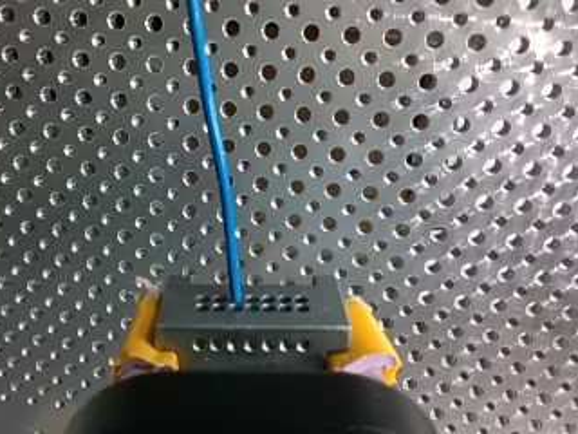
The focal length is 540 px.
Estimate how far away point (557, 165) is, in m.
0.281
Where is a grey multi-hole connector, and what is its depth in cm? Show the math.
Location: (277, 331)
Opposite edges: (158, 323), (347, 323)
Apparent size = 347 − 158 = 189 px
True size ≈ 4.3 cm
Depth = focal length × true size ÷ apparent size = 540 × 4.3 ÷ 189 = 12.3 cm
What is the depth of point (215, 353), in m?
0.125
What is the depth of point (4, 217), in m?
0.331
